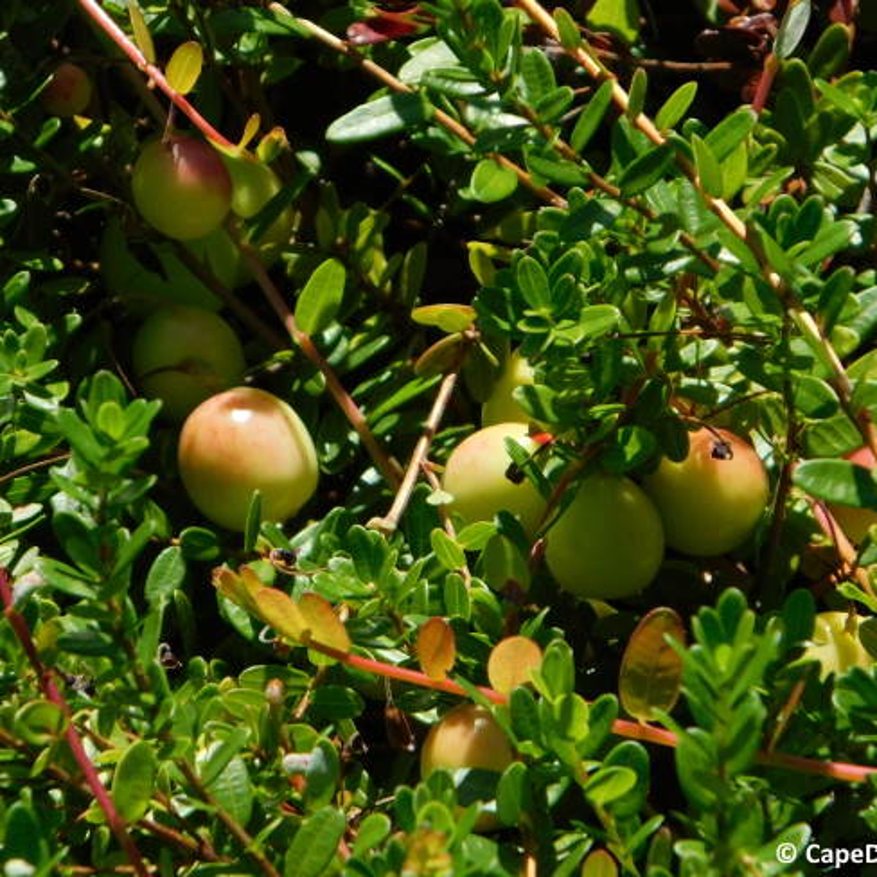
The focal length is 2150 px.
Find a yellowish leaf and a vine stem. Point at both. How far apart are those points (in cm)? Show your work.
Yellowish leaf: at (651, 665), depth: about 22.8 cm
Vine stem: at (620, 725), depth: about 22.8 cm
Offset across the image: about 0.7 cm
Depth offset = 22.8 - 22.8 = 0.0 cm
Distance = sqrt(offset across the image^2 + depth offset^2) = sqrt(0.7^2 + 0.0^2) = 0.7 cm
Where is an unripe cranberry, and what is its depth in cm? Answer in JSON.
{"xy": [247, 457], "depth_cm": 26.7}
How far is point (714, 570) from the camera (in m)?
0.27
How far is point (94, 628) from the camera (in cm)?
22.1
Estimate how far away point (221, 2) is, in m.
0.29
